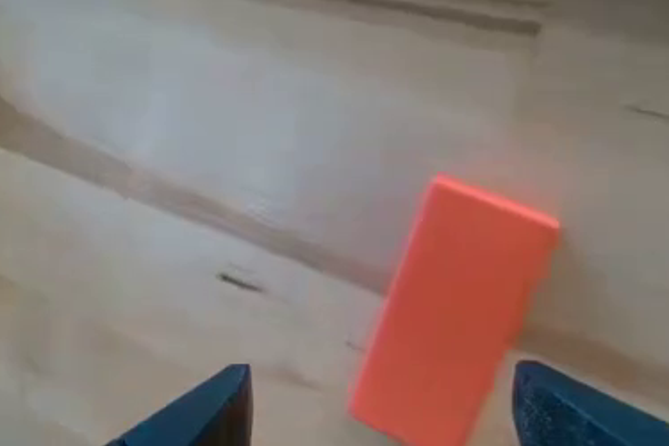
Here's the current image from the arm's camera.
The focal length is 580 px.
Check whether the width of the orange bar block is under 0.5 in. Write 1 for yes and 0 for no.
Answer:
0
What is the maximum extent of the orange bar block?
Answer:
2.4 in or so.
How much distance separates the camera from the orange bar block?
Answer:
5.0 in, roughly.
